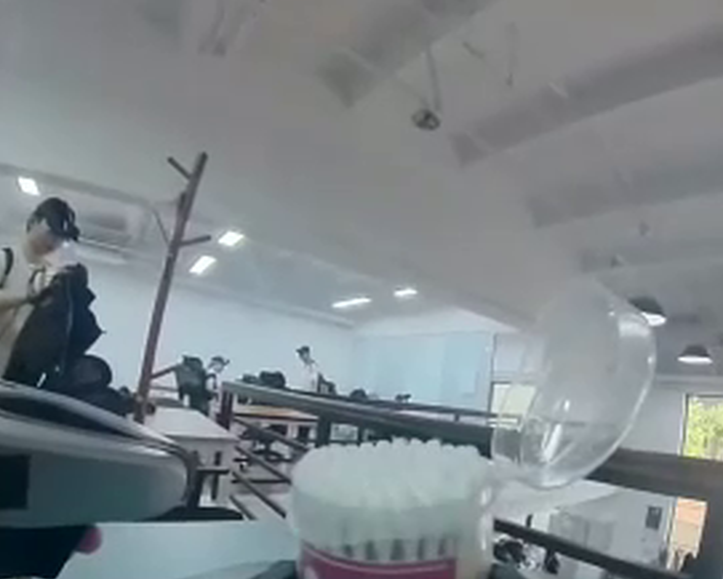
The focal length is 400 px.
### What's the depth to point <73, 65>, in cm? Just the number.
265.8

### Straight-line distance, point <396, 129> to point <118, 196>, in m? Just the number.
2.650

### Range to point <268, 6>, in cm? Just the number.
288.9

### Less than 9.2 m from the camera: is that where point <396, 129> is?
Yes.

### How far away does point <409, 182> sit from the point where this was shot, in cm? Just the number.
422.8

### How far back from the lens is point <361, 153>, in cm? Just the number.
394.3

